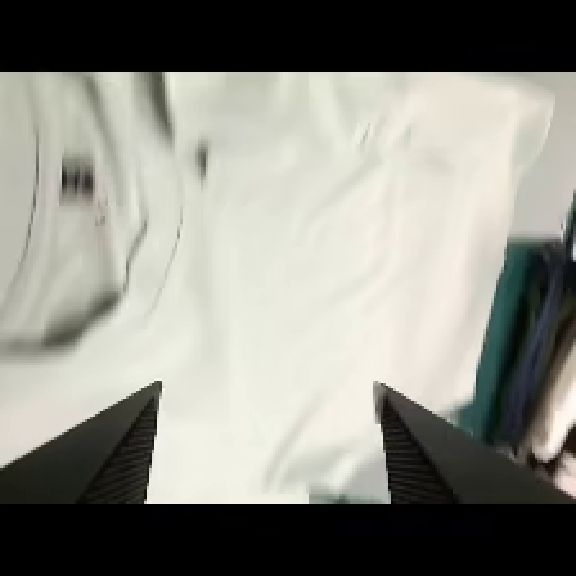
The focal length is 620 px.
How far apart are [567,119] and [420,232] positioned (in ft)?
1.493

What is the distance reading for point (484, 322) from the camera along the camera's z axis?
0.792 metres

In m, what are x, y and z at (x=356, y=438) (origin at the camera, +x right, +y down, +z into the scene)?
(0.080, 0.128, 0.566)

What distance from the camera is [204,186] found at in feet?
1.070

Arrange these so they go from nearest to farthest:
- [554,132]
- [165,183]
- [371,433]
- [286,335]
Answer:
[165,183]
[286,335]
[371,433]
[554,132]

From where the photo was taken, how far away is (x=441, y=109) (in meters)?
0.531

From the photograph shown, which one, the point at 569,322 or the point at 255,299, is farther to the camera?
the point at 569,322

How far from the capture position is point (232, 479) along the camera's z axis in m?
0.420

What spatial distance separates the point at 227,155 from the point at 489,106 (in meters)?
0.393

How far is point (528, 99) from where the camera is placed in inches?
27.85

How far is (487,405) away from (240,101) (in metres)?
0.757

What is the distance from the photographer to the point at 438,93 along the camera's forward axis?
51.9 cm

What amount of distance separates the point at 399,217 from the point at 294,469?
0.224 m

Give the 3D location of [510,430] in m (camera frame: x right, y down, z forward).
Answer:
(0.383, 0.209, 0.977)

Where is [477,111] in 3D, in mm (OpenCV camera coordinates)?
(201, -180, 595)

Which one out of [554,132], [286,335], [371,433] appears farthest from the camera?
[554,132]

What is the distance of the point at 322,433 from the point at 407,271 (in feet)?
0.544

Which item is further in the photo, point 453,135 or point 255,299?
point 453,135

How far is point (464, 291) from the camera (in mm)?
700

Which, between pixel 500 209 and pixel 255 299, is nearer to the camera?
pixel 255 299

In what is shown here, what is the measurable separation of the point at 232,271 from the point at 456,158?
31.8 centimetres

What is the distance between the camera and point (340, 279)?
18.34 inches

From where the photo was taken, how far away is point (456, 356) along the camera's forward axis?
2.433 feet
